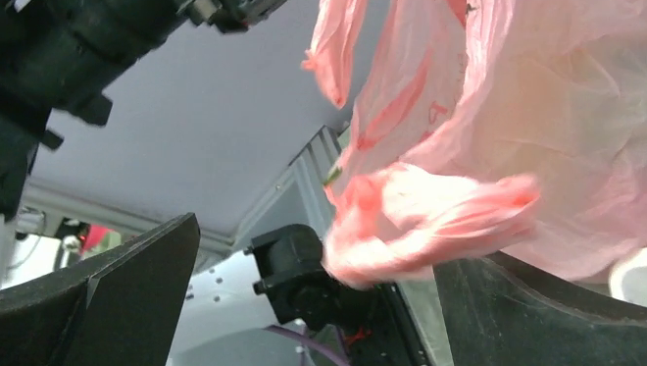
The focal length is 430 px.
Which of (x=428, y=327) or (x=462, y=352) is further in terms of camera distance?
(x=428, y=327)

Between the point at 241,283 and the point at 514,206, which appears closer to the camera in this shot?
the point at 514,206

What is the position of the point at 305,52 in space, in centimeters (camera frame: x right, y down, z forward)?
(-2.5, -18.1, 58.5)

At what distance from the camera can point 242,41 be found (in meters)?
0.56

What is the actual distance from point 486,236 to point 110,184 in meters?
0.66

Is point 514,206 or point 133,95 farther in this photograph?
point 133,95

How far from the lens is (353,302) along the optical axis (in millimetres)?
439

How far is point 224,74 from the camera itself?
1.907 ft

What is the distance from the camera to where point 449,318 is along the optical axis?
0.410 ft

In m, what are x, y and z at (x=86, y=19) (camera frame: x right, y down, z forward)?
(-0.120, -0.083, 0.213)

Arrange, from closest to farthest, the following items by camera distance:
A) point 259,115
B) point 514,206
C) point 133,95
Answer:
1. point 514,206
2. point 133,95
3. point 259,115

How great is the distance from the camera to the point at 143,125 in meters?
0.60

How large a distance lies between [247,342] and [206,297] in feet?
0.93

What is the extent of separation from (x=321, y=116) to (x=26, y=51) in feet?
1.55

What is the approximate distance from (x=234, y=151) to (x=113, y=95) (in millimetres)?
190

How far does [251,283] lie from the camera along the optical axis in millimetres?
393

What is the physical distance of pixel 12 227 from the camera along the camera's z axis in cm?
26.8

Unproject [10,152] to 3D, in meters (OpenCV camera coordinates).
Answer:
(-0.174, -0.017, 0.235)

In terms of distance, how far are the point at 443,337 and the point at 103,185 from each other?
53.2cm

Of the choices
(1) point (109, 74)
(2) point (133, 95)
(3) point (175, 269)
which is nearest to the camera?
(3) point (175, 269)

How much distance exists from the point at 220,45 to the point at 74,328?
52.3 centimetres

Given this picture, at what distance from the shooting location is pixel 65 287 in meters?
0.08

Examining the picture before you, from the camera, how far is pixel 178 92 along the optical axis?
0.58 metres
